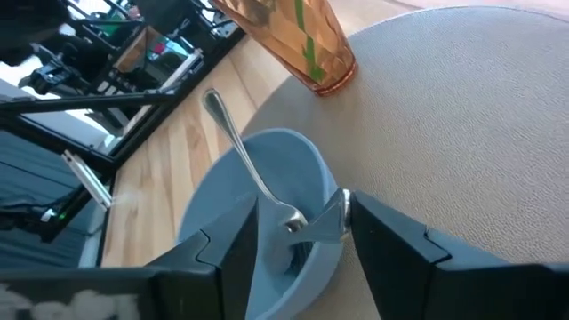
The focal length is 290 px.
The spot at column 70, row 263 is more remote from the camera than the spot at column 494, row 249 by 235.8 centimeters.
The spot at column 388, row 81 is at a depth of 28.5 centimeters.
The spot at column 522, row 204 lies at roughly 17.1 centimeters from the camera.
